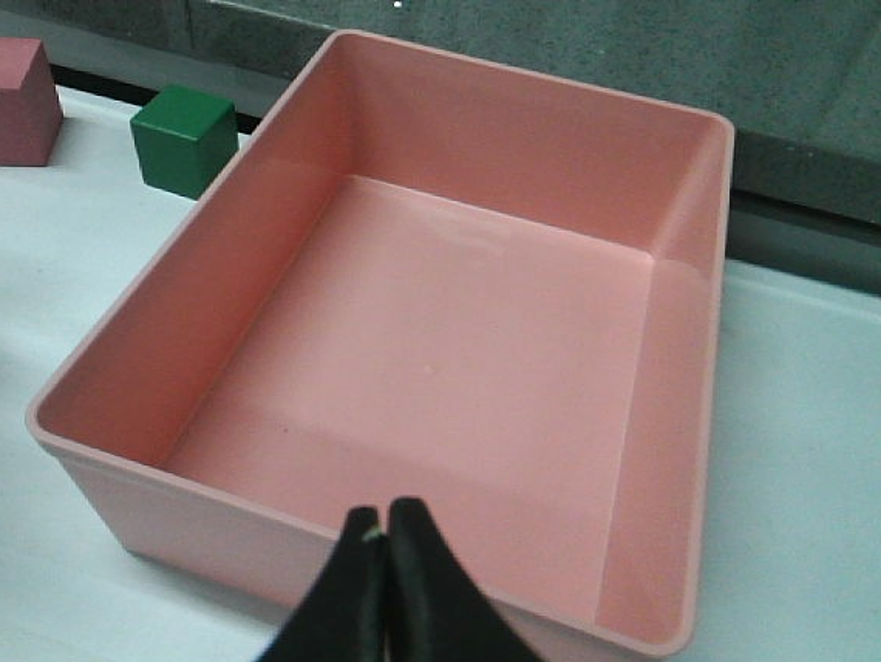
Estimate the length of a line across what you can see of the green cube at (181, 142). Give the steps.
True size ≈ 6.6 cm
Opposite edges: (168, 189), (196, 91)
Apparent size = √((196 - 168)² + (189 - 91)²) = 102 px
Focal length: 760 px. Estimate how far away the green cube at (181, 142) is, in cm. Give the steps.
Distance = focal length · true size / apparent size = 760 · 6.6 / 102 = 49.2 cm
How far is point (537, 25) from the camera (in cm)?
50.6
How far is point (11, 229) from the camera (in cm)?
48.4
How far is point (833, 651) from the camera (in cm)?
34.7
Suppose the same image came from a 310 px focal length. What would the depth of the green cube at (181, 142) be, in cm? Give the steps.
Distance = focal length · true size / apparent size = 310 · 6.6 / 102 = 20.1 cm
